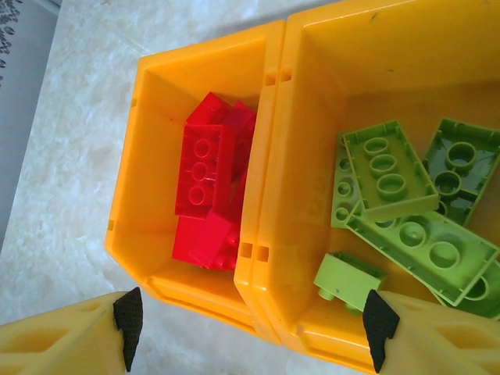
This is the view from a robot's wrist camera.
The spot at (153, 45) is 0 cm above the work surface.
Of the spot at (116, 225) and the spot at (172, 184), the spot at (116, 225) is higher.
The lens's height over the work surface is 21 cm.
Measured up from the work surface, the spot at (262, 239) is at 8 cm.
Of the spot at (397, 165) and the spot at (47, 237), the spot at (47, 237) is lower.
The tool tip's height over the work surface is 12 cm.
